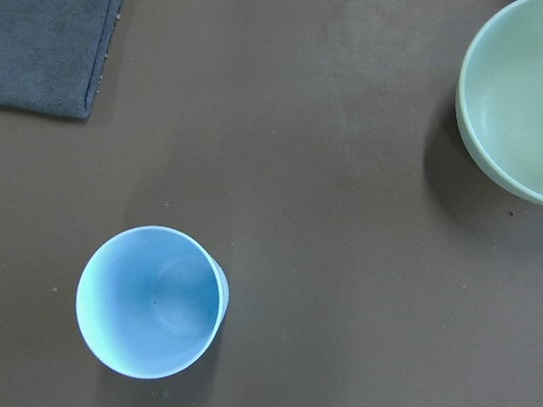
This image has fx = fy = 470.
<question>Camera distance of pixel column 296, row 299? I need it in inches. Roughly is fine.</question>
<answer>13 inches</answer>
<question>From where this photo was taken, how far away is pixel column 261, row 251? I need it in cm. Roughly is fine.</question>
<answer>32 centimeters</answer>
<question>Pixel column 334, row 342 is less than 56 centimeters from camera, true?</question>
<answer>yes</answer>
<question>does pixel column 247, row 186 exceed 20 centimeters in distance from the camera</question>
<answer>yes</answer>
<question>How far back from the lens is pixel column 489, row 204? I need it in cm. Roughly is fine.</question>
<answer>32 centimeters</answer>
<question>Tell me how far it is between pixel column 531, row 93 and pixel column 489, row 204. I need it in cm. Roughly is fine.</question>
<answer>8 centimeters</answer>
